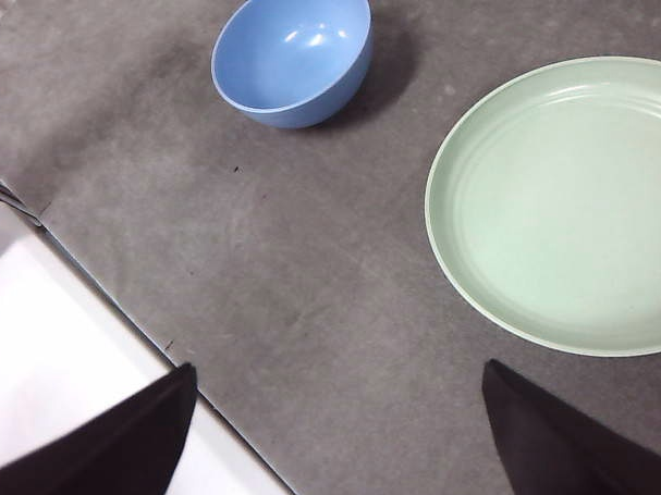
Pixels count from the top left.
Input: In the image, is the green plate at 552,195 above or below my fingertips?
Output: Above
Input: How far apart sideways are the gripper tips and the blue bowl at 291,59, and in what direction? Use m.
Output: 0.044 meters to the left
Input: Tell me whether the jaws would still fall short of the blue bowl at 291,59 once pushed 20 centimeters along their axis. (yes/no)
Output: Yes
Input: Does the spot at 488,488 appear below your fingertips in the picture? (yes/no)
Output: Yes
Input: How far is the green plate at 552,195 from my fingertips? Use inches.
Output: 10.2 inches
